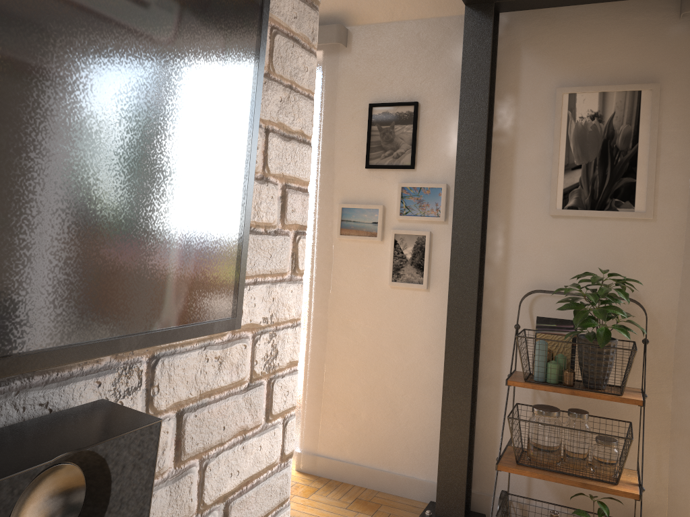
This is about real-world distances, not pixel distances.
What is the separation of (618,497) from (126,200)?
2720 mm

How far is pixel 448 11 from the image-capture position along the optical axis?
115 inches

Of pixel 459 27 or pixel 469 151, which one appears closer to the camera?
pixel 469 151

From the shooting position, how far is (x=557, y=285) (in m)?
2.68

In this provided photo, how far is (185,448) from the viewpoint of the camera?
0.70m

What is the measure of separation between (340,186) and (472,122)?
2.59ft

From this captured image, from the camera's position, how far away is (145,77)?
1.67ft

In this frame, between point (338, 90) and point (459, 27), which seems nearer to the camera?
point (459, 27)

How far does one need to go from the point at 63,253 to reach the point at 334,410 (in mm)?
2824

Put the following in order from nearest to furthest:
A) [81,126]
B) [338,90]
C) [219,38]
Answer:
[81,126] → [219,38] → [338,90]

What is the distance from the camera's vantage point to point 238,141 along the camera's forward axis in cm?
64

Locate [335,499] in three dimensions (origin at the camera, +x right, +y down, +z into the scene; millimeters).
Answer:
(-44, 1281, 2872)

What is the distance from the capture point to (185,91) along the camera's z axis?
0.56m

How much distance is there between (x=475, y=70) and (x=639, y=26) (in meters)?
0.71

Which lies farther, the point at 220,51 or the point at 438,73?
the point at 438,73

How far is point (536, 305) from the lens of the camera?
2717 millimetres

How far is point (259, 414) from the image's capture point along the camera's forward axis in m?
0.85

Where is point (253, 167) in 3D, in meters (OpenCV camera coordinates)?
(-0.10, -0.07, 0.67)

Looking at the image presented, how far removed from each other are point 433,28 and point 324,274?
1.36 m

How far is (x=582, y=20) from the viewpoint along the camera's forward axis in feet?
8.76

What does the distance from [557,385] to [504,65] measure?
146 cm

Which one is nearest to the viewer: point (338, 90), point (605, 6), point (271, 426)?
point (271, 426)

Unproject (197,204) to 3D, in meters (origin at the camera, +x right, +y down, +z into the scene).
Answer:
(-0.15, -0.03, 0.59)
